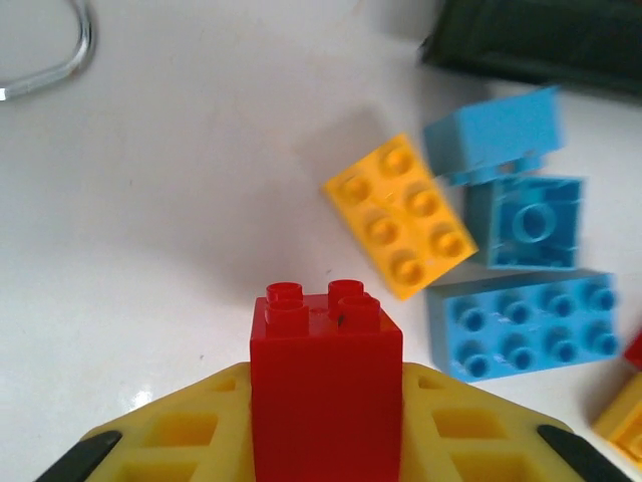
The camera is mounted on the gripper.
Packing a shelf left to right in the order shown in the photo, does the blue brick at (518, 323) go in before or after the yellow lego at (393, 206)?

After.

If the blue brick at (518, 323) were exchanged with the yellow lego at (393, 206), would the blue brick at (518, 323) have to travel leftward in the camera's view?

Yes.

